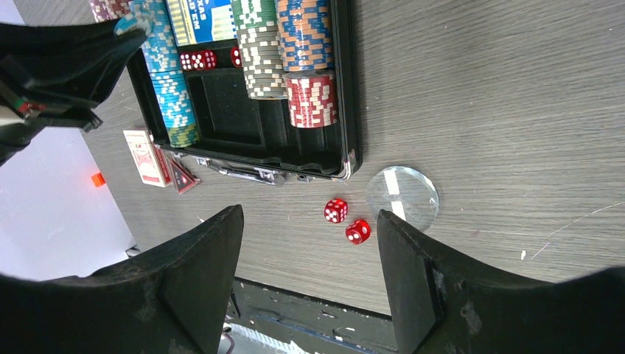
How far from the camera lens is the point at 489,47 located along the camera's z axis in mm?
200

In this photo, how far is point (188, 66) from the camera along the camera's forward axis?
0.326 metres

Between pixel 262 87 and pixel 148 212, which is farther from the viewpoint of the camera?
pixel 148 212

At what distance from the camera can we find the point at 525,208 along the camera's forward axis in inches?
8.91

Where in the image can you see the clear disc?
[402, 198]

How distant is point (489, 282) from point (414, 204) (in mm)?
215

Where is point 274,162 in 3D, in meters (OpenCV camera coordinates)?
(-0.038, -0.015, 0.308)

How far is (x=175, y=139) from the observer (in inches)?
14.30

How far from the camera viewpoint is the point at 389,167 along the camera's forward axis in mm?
274

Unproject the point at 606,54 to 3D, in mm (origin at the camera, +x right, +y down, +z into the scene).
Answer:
(159, -67, 172)

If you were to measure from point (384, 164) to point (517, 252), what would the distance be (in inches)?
4.82

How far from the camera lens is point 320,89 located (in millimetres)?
235

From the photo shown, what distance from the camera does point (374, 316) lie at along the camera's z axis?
365 mm

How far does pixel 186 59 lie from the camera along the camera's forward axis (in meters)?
0.324

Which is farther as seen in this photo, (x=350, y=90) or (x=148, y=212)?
(x=148, y=212)

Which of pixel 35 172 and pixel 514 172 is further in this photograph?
pixel 35 172

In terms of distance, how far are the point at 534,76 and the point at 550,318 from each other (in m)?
0.198

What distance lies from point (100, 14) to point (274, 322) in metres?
0.472
